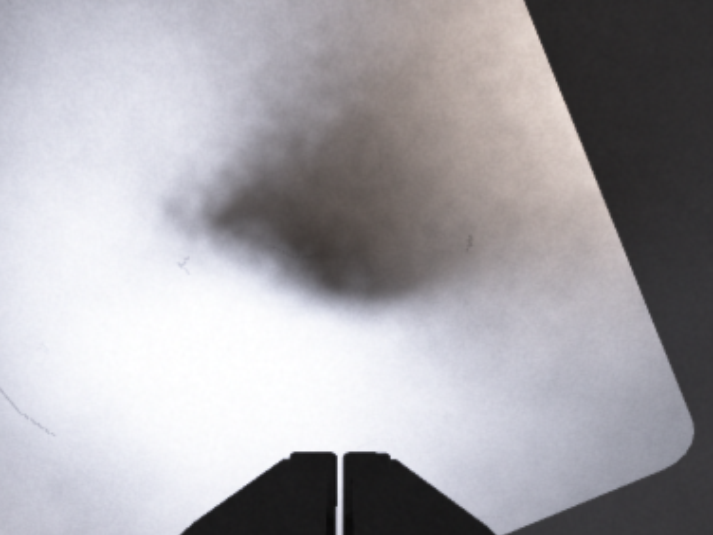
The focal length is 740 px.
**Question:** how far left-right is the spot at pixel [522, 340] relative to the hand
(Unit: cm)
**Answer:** 4 to the right

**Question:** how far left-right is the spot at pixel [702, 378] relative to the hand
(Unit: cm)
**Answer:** 9 to the right

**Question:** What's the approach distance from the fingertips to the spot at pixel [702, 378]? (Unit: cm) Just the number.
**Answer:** 5

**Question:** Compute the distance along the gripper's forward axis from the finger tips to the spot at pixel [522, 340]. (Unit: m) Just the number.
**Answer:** 0.04

